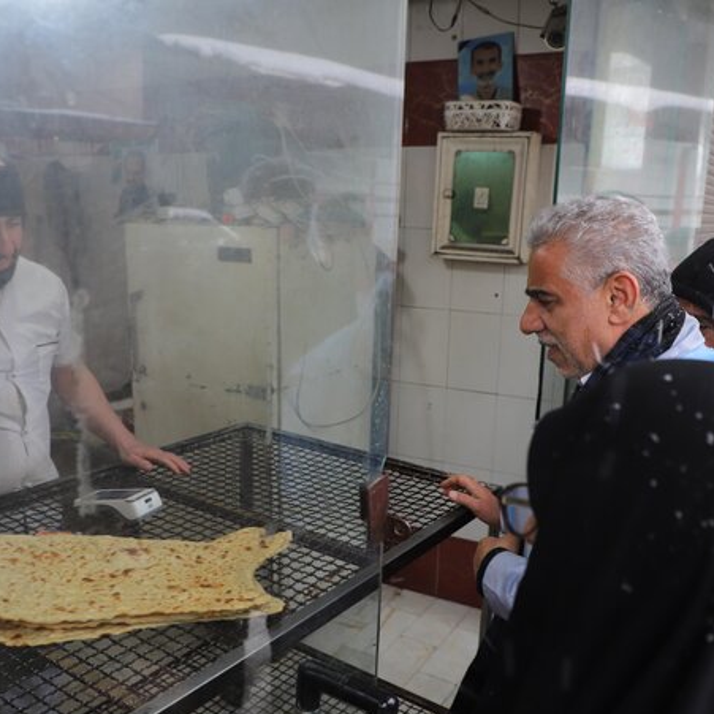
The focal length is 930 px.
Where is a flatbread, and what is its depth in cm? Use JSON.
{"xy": [95, 581], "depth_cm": 132.0}
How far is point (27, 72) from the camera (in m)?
1.285
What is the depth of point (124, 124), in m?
1.427
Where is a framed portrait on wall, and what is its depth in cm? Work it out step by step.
Position in the image: (488, 68)
Edges: (482, 98), (493, 35)
Size in the image = √((493 − 482)² + (98 − 35)²) = 64 px
Actual size ≈ 19.3 cm
Distance = focal length × actual size / size in the image = 930 × 19.3 / 64 = 280.5 cm
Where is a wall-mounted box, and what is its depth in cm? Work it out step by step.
Position in the image: (485, 195)
Edges: (469, 260), (499, 135)
Size in the image = √((499 − 469)² + (260 − 135)²) = 129 px
Actual size ≈ 39.4 cm
Distance = focal length × actual size / size in the image = 930 × 39.4 / 129 = 284.0 cm
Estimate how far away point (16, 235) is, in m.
1.329
